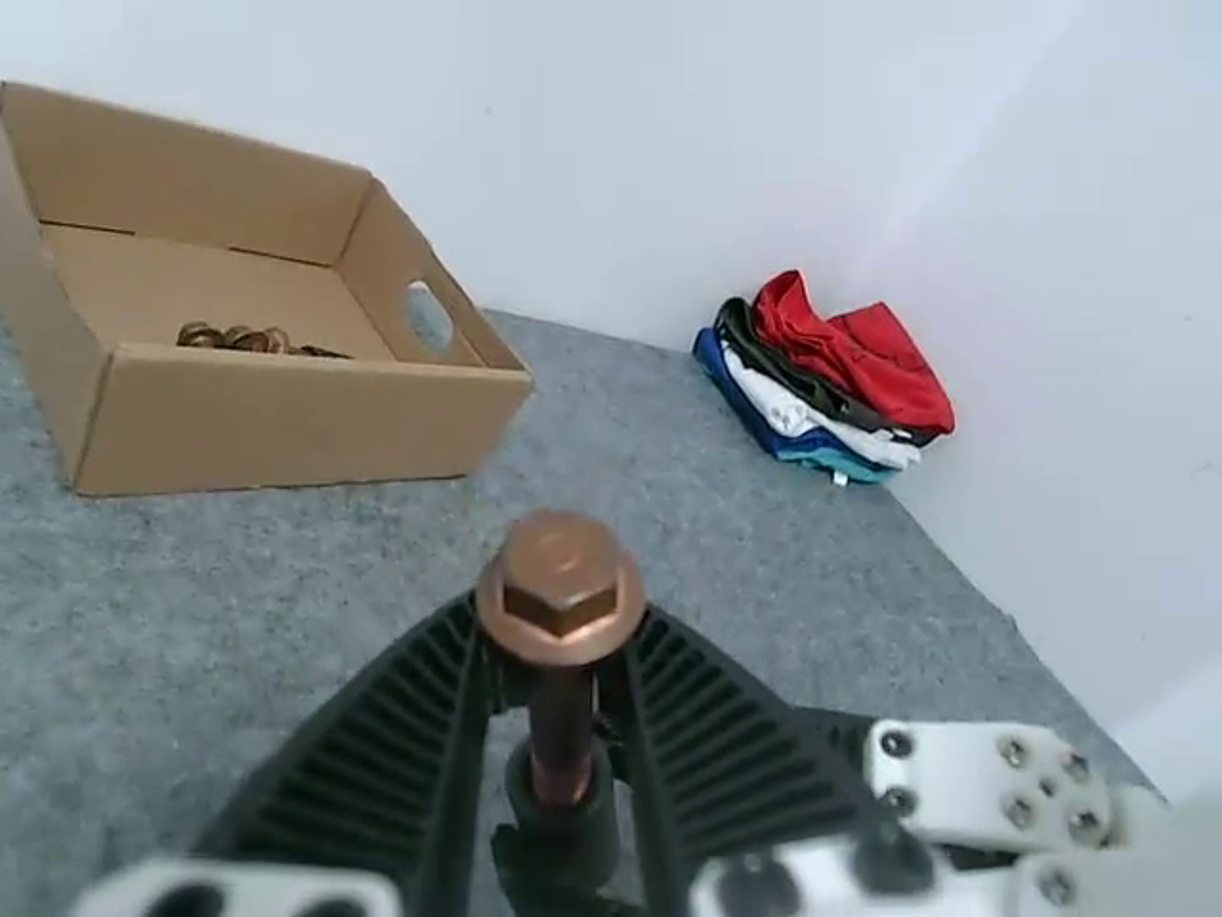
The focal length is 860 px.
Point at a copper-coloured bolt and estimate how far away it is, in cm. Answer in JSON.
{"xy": [558, 597], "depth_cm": 11.0}
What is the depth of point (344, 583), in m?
0.349
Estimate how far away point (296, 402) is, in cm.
34.2
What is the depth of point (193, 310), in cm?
42.9
